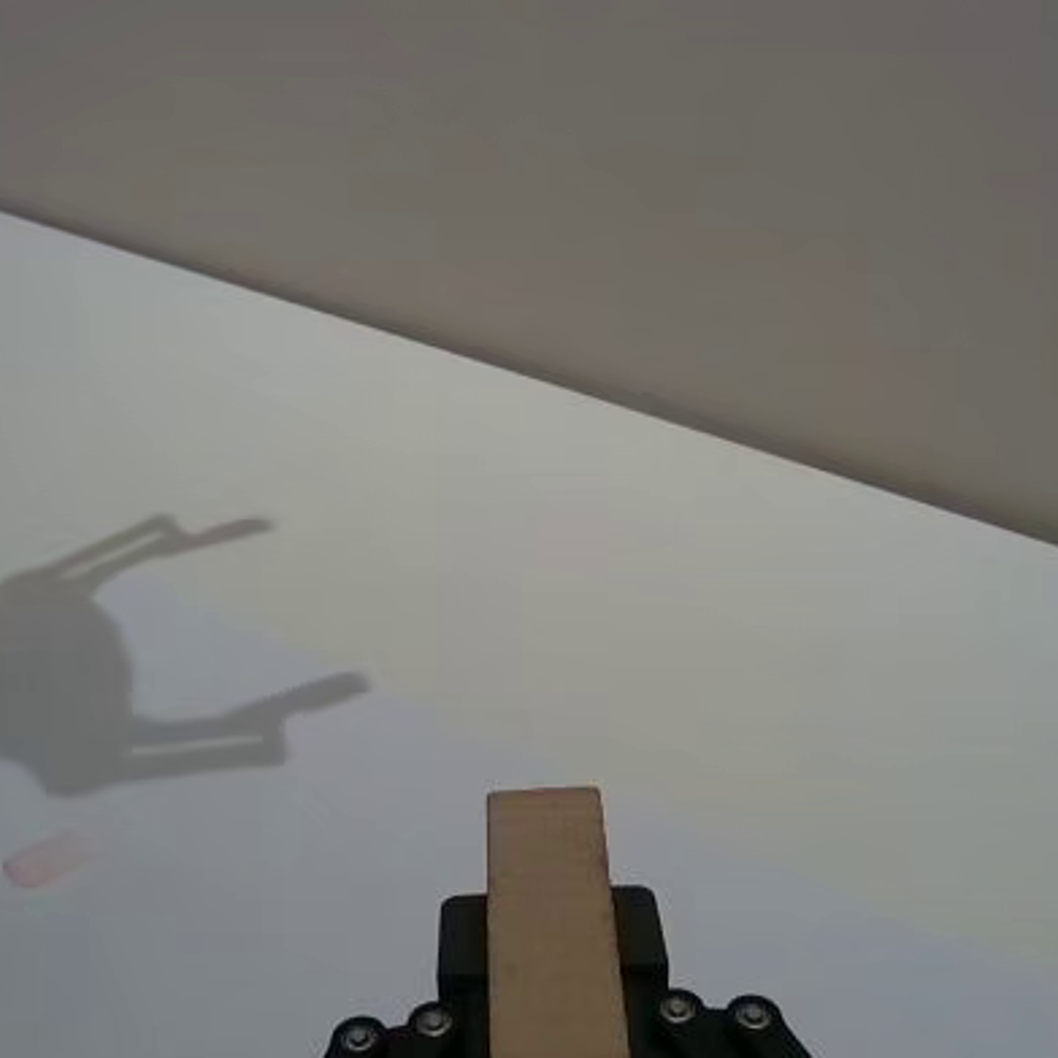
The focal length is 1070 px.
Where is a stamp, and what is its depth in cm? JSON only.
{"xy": [550, 934], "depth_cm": 14.7}
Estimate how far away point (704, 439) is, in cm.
41.3
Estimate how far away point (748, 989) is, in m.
0.231
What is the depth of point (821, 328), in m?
0.370
